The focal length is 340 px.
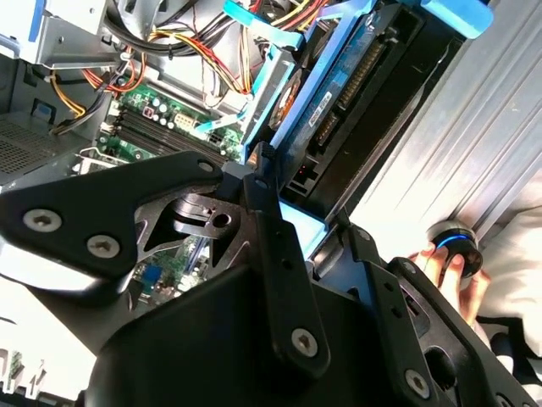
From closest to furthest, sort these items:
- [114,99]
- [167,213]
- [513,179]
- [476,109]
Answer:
[167,213]
[114,99]
[476,109]
[513,179]

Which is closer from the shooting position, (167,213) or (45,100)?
(167,213)

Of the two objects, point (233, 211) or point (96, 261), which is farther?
point (233, 211)

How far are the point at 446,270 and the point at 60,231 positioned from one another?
1.482ft

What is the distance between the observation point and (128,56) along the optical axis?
0.336 metres

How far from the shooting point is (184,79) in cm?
38.7

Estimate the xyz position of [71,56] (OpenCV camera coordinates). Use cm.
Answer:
(-16.1, -11.8, 27.0)

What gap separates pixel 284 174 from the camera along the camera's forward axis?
140 millimetres

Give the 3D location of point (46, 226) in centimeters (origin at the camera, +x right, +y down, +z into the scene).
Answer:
(-4.3, 0.5, 6.4)

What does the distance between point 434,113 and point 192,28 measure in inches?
11.73

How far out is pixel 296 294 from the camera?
0.074 meters

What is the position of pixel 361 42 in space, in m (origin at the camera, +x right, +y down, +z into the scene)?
(0.033, -0.057, 0.119)

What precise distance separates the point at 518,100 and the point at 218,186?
0.442 metres

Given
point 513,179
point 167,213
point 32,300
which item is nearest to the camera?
point 32,300

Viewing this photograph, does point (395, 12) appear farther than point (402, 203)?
No

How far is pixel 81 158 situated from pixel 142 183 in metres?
0.357

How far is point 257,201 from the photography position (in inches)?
4.16

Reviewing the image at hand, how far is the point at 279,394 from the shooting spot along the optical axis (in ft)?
0.197

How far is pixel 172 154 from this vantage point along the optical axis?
105mm

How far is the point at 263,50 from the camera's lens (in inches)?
13.87

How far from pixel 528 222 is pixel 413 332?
69.2 centimetres

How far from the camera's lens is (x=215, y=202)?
10.7 cm

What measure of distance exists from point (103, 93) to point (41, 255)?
36.9 cm
